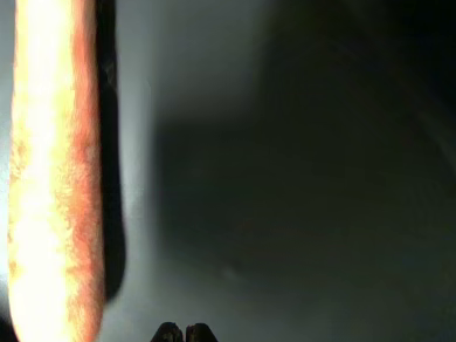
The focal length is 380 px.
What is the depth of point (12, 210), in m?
0.10
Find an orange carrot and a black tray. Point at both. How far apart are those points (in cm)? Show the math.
Orange carrot: pixel (56, 172), depth ≈ 10.1 cm
Black tray: pixel (331, 231), depth ≈ 13.2 cm
Gap in the image plane ≈ 8.7 cm
Depth gap = 13.2 - 10.1 = 3.1 cm
Distance = √(gap in the image plane² + depth gap²) = √(8.7² + 3.1²) = 9.2 cm
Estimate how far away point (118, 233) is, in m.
0.13
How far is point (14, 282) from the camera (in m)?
0.11
